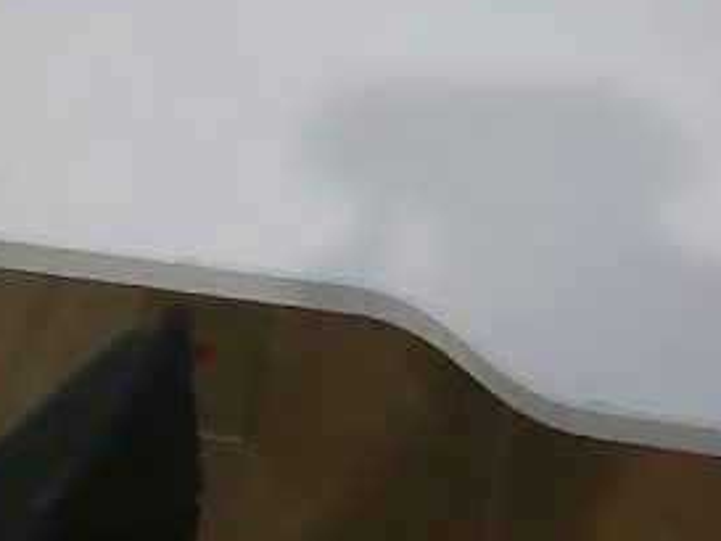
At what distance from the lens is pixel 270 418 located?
46.40 inches

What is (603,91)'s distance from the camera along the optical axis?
367mm

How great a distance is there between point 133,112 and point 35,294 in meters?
0.914

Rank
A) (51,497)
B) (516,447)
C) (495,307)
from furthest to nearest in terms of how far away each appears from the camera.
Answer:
(516,447) > (495,307) > (51,497)

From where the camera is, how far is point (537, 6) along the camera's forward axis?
15.05 inches

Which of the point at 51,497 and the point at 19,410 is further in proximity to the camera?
the point at 19,410

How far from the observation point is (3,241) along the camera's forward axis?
0.356 m

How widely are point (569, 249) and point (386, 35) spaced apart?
0.088m

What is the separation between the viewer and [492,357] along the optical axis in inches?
13.01

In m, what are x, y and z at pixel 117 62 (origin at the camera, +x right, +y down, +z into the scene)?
(-0.071, -0.061, 0.382)

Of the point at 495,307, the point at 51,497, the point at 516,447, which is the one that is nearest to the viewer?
the point at 51,497

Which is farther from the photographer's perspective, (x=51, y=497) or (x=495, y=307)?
(x=495, y=307)

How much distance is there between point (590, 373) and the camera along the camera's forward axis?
0.327 metres

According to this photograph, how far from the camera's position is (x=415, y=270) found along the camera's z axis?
13.54 inches

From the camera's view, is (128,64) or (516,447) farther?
(516,447)

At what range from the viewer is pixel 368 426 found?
45.99 inches

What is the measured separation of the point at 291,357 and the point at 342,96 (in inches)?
33.15

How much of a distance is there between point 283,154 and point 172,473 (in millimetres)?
254

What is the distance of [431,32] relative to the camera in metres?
0.380

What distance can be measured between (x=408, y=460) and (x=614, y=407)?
2.760 ft

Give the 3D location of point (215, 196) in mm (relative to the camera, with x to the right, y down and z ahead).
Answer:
(-39, -20, 358)

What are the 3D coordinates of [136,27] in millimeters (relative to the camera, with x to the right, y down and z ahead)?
(-67, -73, 388)

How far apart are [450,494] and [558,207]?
81.3 centimetres
